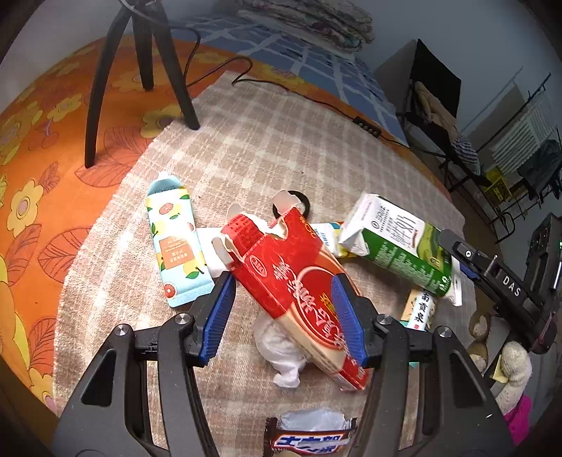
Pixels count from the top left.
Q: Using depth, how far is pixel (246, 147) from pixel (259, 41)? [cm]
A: 63.2cm
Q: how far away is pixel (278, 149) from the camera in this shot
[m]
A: 0.249m
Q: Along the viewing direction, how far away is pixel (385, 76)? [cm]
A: 126.4cm
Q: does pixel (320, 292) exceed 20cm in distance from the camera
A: no
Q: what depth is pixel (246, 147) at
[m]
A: 0.230m
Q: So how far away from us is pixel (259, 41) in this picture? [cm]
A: 55.3cm
